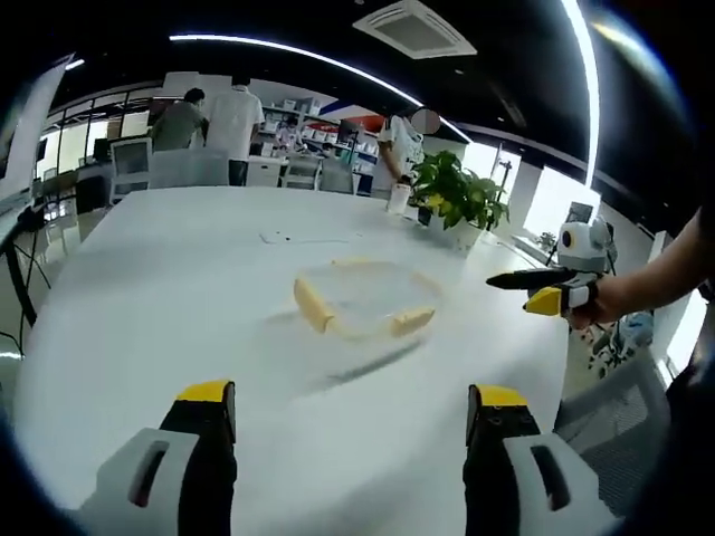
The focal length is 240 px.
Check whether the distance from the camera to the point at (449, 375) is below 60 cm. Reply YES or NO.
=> YES.
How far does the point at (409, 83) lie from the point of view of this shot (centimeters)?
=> 363.3 cm.
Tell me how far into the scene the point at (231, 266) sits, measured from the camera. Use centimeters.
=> 35.2 cm.
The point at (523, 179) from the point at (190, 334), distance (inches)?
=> 248.2 in.
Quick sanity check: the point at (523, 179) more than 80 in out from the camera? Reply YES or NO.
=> YES.
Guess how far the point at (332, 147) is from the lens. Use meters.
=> 4.735 m.
